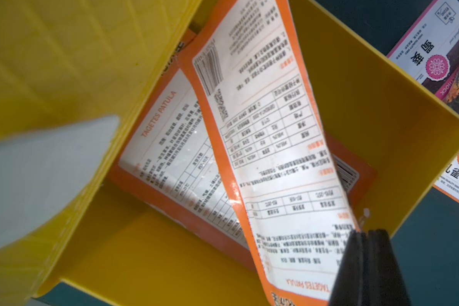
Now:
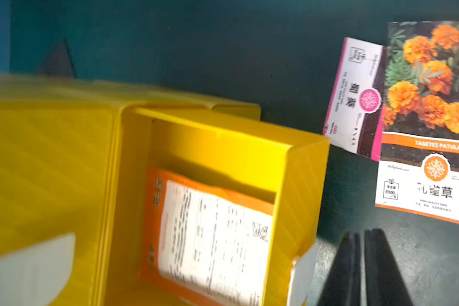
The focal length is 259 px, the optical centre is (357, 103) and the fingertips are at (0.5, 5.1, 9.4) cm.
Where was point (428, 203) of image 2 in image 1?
[446, 181]
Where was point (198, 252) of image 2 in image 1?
[204, 157]
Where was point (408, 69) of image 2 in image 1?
out of view
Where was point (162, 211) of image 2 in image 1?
[167, 84]
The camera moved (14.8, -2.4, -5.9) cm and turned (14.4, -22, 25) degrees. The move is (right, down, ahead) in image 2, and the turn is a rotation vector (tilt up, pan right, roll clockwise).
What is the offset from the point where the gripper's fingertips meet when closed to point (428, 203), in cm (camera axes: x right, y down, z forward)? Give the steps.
Same point in image 1: (446, 181)
Lens distortion: small
Without the rotation = (446, 181) rotated by (-14.4, 22, -25) degrees = (657, 200)
Disparity in x = 657 - 428 = 229 px
Pixels from centre = 657 - 357 = 300 px
Depth = (focal length * move right - pixels from centre * move ahead) / disparity = (259 * 14.8 - 300 * (-5.9)) / 229 = (3833.2 - (-1770)) / 229 = 5603.2 / 229 = 24.5 cm
Right of the camera ≈ 6.8 cm
Down from the camera ≈ 8.8 cm
From the fingertips = (right, down, depth) - fingertips = (6.8, 8.8, 24.5) - (0.5, 5.1, 9.4) = (6.3, 3.7, 15.1) cm
Between the fingers? no
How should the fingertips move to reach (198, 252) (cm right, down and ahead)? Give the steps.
Same point in image 1: (204, 157)
Lens distortion: small
Without the rotation = (204, 157) rotated by (-14.4, 22, -25) degrees = (355, 258)
Disparity in x = 355 - 198 = 157 px
Pixels from centre = 355 - 357 = -2 px
Depth = (focal length * move right - pixels from centre * move ahead) / disparity = (259 * 14.8 - (-2) * (-5.9)) / 157 = (3833.2 - 11.8) / 157 = 3821.4 / 157 = 24.3 cm
Right of the camera ≈ -14.9 cm
Down from the camera ≈ 13.1 cm
From the fingertips = (right, down, depth) - fingertips = (-14.9, 13.1, 24.3) - (0.5, 5.1, 9.4) = (-15.4, 8.0, 14.9) cm
Between the fingers? no
